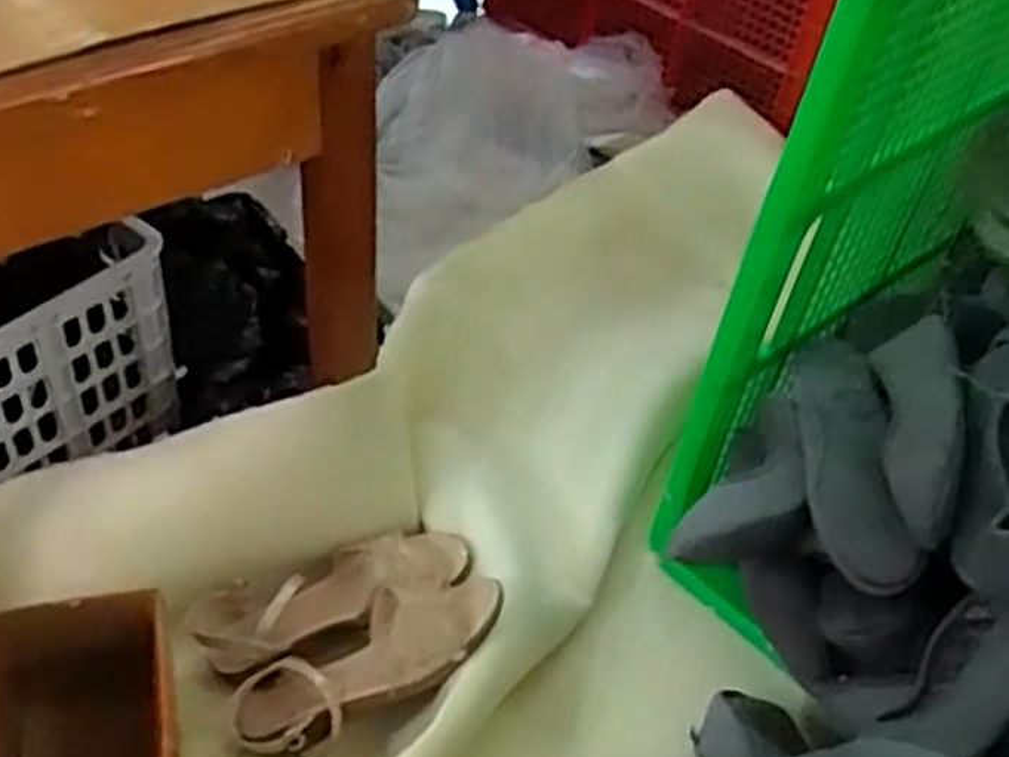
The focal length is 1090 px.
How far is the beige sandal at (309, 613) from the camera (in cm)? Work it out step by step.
Endpoints: (201, 644), (461, 536)
Actual span: about 25.1 cm
Span in pixels = sqrt((461 - 201)^2 + (644 - 536)^2) = 282 px
Distance from the camera = focal length * actual span / span in pixels = 1090 * 25.1 / 282 = 97.0 cm
